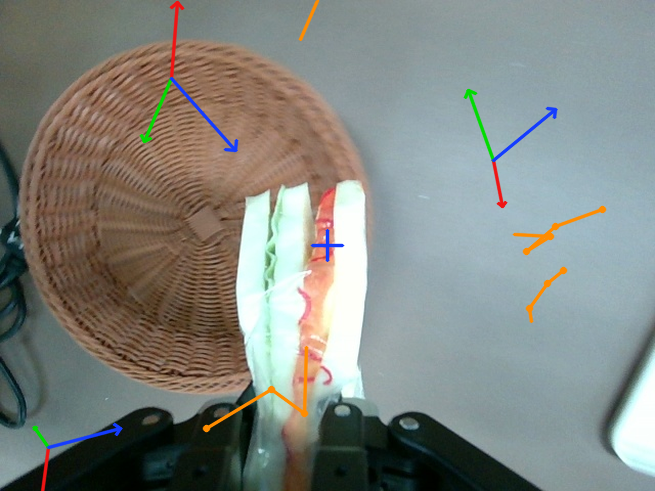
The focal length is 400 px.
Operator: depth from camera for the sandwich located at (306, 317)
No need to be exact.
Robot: 13 cm
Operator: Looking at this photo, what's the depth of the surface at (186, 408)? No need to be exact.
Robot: 41 cm
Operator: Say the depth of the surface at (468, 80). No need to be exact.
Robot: 35 cm
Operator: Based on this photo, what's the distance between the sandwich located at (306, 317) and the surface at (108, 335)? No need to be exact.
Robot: 30 cm
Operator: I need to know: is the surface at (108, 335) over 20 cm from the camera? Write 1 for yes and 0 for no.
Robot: 1
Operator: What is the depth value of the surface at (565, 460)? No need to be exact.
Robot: 41 cm
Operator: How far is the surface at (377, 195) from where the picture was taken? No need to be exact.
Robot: 37 cm
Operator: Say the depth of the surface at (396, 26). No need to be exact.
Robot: 35 cm
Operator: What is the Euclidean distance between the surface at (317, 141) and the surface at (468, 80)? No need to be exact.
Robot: 15 cm
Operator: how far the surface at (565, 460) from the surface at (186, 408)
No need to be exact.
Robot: 40 cm
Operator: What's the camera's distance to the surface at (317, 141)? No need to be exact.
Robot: 32 cm
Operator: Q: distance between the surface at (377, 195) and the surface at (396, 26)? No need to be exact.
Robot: 15 cm
